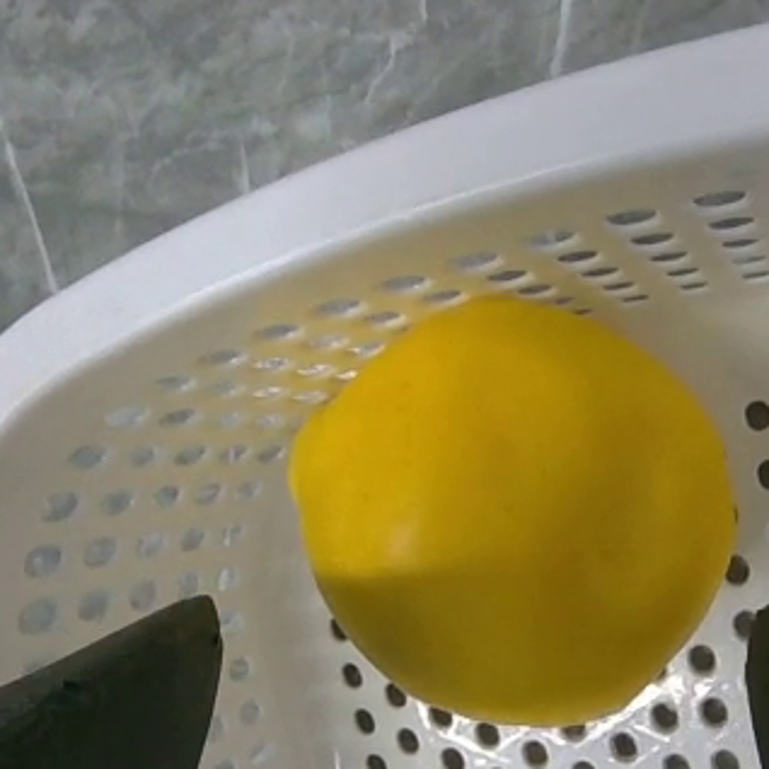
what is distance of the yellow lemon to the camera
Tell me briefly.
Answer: The distance from the camera to the yellow lemon is 13.7 cm.
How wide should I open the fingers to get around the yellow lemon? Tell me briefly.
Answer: The span of the yellow lemon from edge to edge is 6.9 cm.
